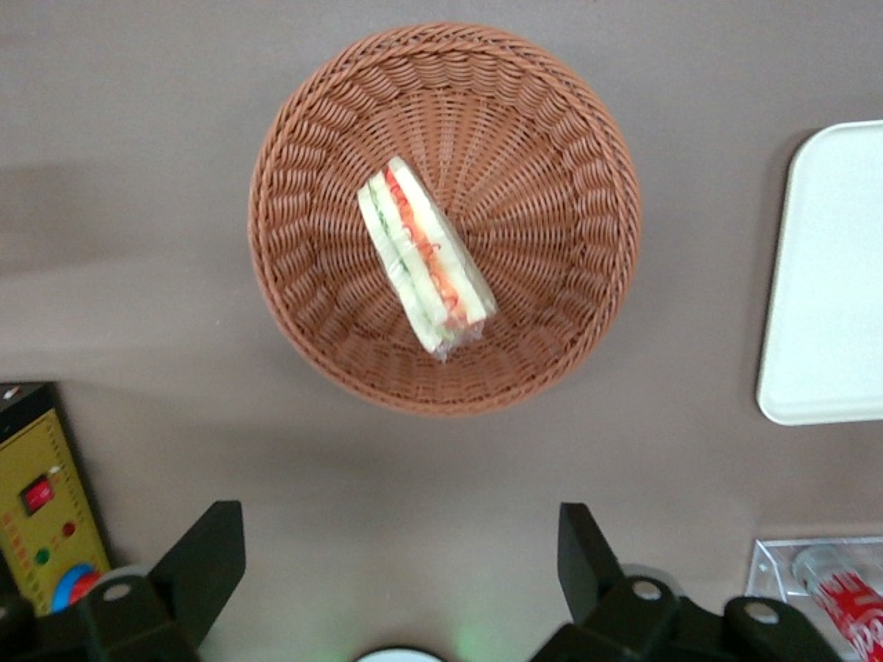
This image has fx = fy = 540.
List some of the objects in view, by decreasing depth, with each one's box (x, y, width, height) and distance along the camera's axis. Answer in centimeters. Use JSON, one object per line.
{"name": "red plastic bottle", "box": [792, 545, 91, 117], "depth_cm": 53.1}
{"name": "yellow control box", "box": [0, 383, 110, 232], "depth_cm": 49.5}
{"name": "white tray", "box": [757, 121, 126, 304], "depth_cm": 49.0}
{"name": "brown wicker basket", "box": [250, 23, 390, 392], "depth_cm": 41.7}
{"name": "wrapped sandwich", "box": [357, 157, 140, 203], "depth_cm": 35.3}

